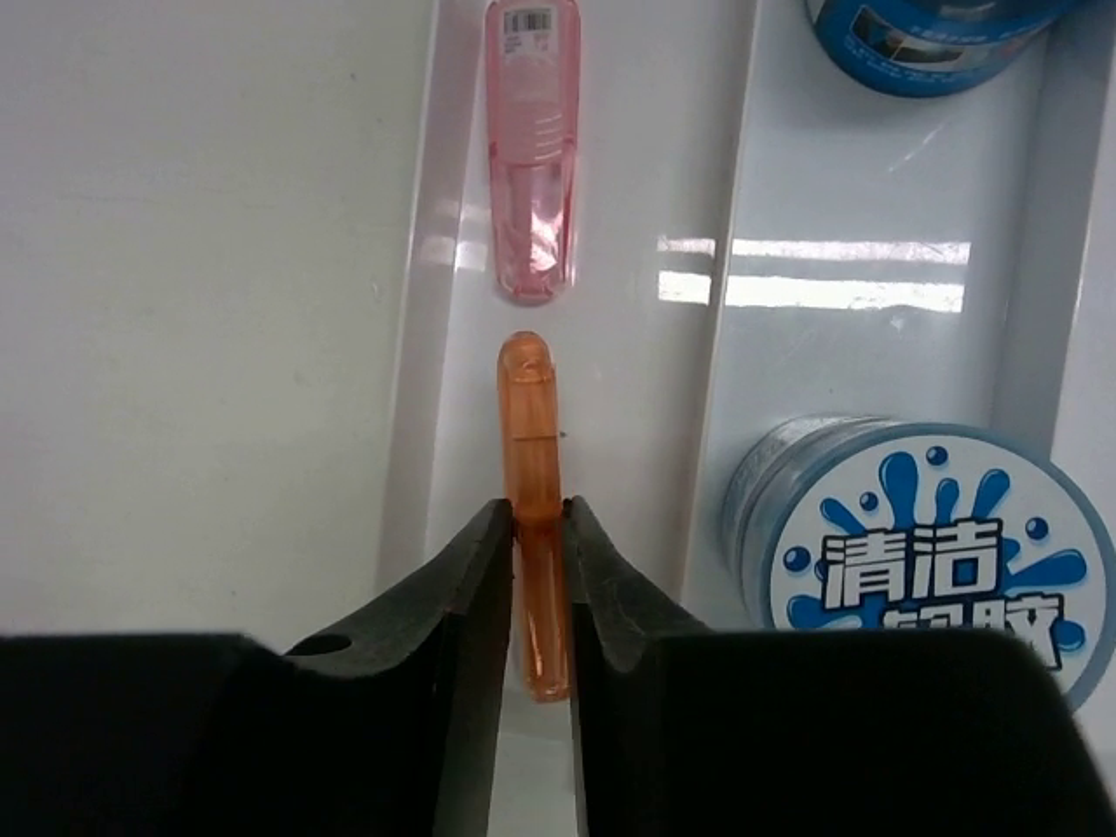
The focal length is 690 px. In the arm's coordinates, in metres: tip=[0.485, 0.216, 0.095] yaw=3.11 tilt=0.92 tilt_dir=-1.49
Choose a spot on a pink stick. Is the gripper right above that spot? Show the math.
Pink stick: at (532, 149)
Spot straight below the gripper: (541, 510)
Gap right in the image ≈ -0.008 m
Gap up in the image ≈ 0.100 m
Image right, in the arm's axes = (cos(yaw), sin(yaw)) = (cos(3.11), sin(3.11)) = (-1.000, 0.032)
Image up, in the arm's axes = (-sin(yaw), cos(yaw)) = (-0.032, -1.000)
Move = gap right · image right + gap up · image up = -0.008 · (-1.000, 0.032) + 0.100 · (-0.032, -1.000) = (0.005, -0.100) m
Goal = tip + move = (0.485, 0.216) + (0.005, -0.100) = (0.490, 0.116) m
Distance to move = √(0.005² + (-0.100)²) = 0.100 m
Lined up (within 0.02 m)? 0.100 ≥ 0.02, so no
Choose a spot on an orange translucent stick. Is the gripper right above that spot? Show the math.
Orange translucent stick: at (530, 419)
Spot straight below the gripper: (541, 510)
Gap right in the image ≈ -0.003 m
Gap up in the image ≈ 0.021 m
Image right, in the arm's axes = (cos(yaw), sin(yaw)) = (cos(3.11), sin(3.11)) = (-1.000, 0.032)
Image up, in the arm's axes = (-sin(yaw), cos(yaw)) = (-0.032, -1.000)
Move = gap right · image right + gap up · image up = -0.003 · (-1.000, 0.032) + 0.021 · (-0.032, -1.000) = (0.002, -0.021) m
Goal = tip + move = (0.485, 0.216) + (0.002, -0.021) = (0.487, 0.195) m
Distance to move = √(0.002² + (-0.021)²) = 0.021 m
Lined up (within 0.02 m)? 0.021 ≥ 0.02, so no
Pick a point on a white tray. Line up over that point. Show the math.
White tray: at (724, 262)
Spot straight below the gripper: (541, 510)
Gap right in the image ≈ 0.045 m
Gap up in the image ≈ 0.066 m
Image right, in the arm's axes = (cos(yaw), sin(yaw)) = (cos(3.11), sin(3.11)) = (-1.000, 0.032)
Image up, in the arm's axes = (-sin(yaw), cos(yaw)) = (-0.032, -1.000)
Move = gap right · image right + gap up · image up = 0.045 · (-1.000, 0.032) + 0.066 · (-0.032, -1.000) = (-0.047, -0.065) m
Goal = tip + move = (0.485, 0.216) + (-0.047, -0.065) = (0.438, 0.151) m
Distance to move = √((-0.047)² + (-0.065)²) = 0.080 m
Lined up before the move (within 0.02 m)? 0.080 ≥ 0.02, so no
